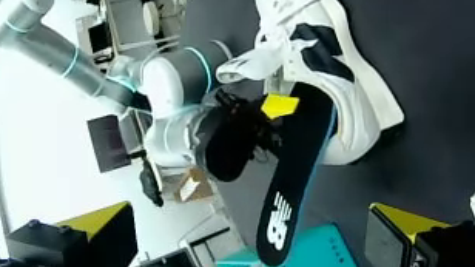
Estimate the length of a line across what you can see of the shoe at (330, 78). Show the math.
Physical size ≈ 21.3 cm
Edges: (260, 22), (391, 126)
Size in pixels = sqrt((391 - 260)^2 + (126 - 22)^2) = 167 px
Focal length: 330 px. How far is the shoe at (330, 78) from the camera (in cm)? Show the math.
Depth = focal length * physical size / size in pixels = 330 * 21.3 / 167 = 42.1 cm
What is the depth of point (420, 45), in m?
0.317
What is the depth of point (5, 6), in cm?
52.7
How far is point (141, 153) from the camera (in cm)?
306.9
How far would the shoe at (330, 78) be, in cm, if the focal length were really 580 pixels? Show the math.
Depth = focal length * physical size / size in pixels = 580 * 21.3 / 167 = 74.0 cm
